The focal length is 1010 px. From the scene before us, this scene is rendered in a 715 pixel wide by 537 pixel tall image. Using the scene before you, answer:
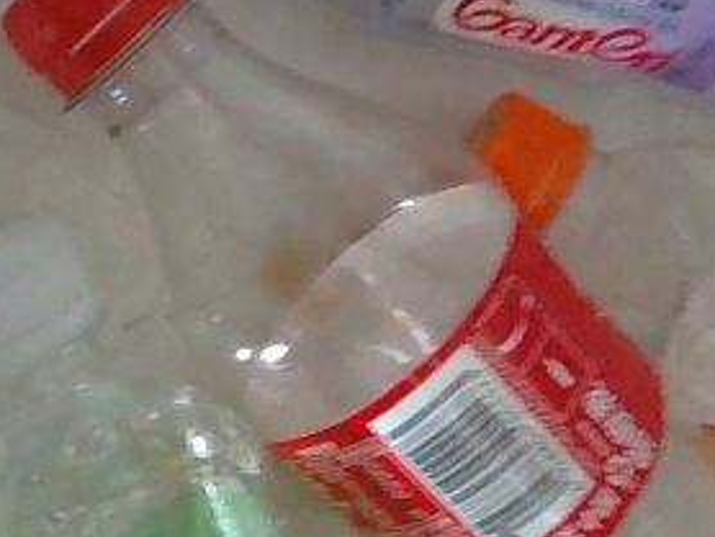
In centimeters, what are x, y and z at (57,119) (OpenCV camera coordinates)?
(-5.8, -2.9, 18.9)

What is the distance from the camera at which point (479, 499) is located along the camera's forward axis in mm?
165

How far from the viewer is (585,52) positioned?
19.2 cm

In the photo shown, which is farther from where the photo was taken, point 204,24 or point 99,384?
point 99,384

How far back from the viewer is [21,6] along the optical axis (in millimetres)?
151

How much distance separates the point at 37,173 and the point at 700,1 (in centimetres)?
12.8

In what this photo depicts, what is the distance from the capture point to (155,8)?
0.504 feet

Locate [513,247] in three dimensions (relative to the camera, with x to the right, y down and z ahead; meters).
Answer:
(0.025, -0.004, 0.166)

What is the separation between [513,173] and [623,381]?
0.05m

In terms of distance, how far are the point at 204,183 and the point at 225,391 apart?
0.140 feet

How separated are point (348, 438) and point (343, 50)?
0.291 feet

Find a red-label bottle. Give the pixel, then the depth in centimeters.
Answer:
[471, 425], 16.2 centimeters

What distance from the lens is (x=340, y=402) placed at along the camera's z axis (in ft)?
0.54

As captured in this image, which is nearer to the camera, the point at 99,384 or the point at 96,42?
the point at 96,42

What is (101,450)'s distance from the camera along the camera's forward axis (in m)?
0.19

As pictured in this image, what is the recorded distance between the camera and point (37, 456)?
7.30 inches

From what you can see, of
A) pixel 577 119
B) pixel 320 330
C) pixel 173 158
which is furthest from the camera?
pixel 577 119

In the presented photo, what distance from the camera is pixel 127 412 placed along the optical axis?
0.20 meters
